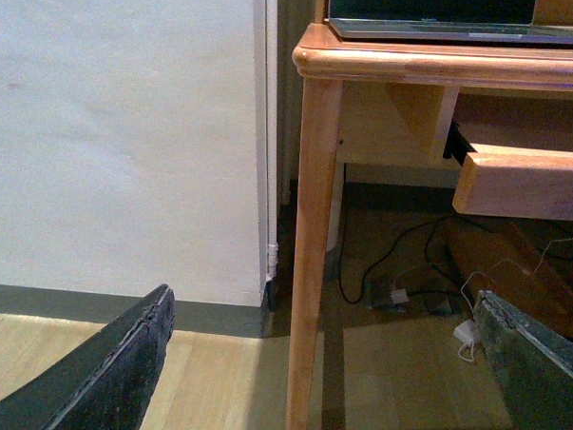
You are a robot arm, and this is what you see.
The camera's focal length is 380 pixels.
If you measured from the camera, would the white wall at 121,131 or the surface at 443,411 be closer? Answer: The white wall at 121,131
Roughly how far is the white wall at 121,131 from the surface at 443,411 in the actual scene? Use millimeters. Answer: 905 mm
How far off is the surface at 368,38 from whoever took this picture? Use millimeters. Answer: 387 mm
For the log: distance between the surface at 553,275 and the surface at 531,268? Use millimeters. Answer: 74 mm
Please tell me the depth of the surface at 134,426 as seen from the camera. Use millimeters. Answer: 82 mm
